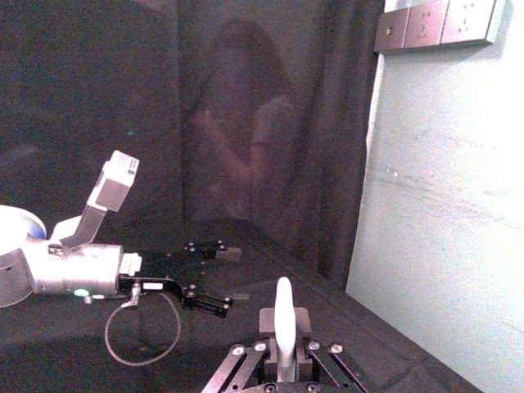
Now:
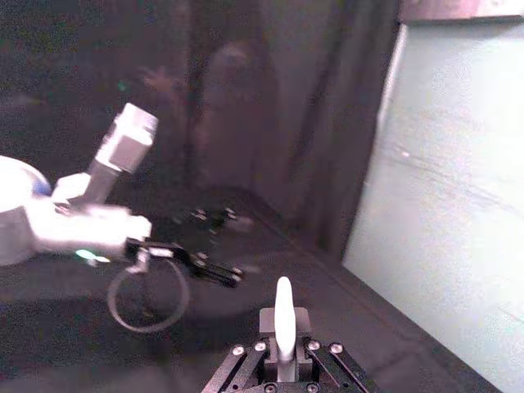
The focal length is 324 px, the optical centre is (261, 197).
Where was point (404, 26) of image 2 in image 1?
[380, 56]
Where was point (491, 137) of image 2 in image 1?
[474, 152]
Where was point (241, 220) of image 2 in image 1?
[231, 250]
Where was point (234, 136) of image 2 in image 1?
[228, 169]
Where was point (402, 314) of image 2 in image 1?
[400, 334]
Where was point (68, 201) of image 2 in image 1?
[61, 242]
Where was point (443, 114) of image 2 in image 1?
[426, 133]
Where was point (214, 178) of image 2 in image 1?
[211, 210]
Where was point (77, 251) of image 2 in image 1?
[72, 290]
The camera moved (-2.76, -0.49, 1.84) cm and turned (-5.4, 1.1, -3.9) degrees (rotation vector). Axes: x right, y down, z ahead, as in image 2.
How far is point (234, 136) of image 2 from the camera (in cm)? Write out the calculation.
Same point in image 1: (228, 169)
Lens distortion: small
Corrected for the turn = (228, 169) rotated by (5.4, -1.1, 3.9) degrees = (224, 135)
Parallax in x = 224 − 234 = -10 px
Pixels from centre = 224 − 261 = -37 px
Depth = (focal length × move right − pixels from centre × move ahead) / parallax = (324 × (-2.76) − (-37) × 1.84) / (-10) = (-894.24 − (-68.08)) / (-10) = -826.16 / (-10) = 82.6 cm
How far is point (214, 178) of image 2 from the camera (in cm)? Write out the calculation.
Same point in image 1: (211, 210)
Lens distortion: small
Corrected for the turn = (211, 210) rotated by (5.4, -1.1, 3.9) degrees = (205, 176)
Parallax in x = 205 − 214 = -9 px, too small to triangulate
Depth by eye ≈ 87.5 cm
